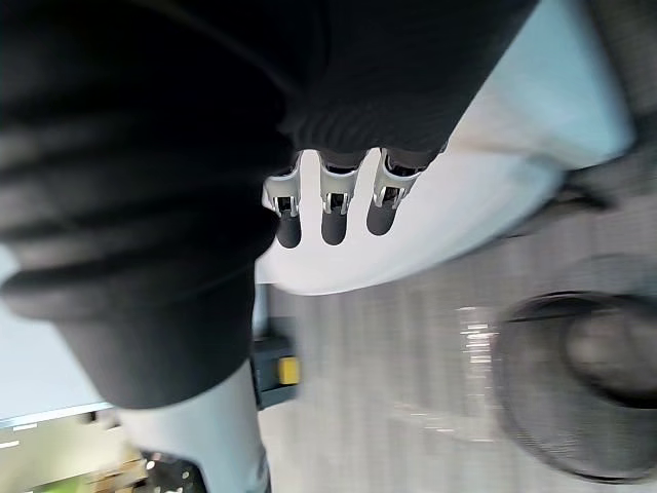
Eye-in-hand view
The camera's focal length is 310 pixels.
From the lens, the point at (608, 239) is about 524 millimetres away.
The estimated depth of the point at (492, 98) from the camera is 283 millimetres.
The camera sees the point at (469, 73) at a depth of 64 millimetres.
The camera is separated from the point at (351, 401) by 1187 millimetres.
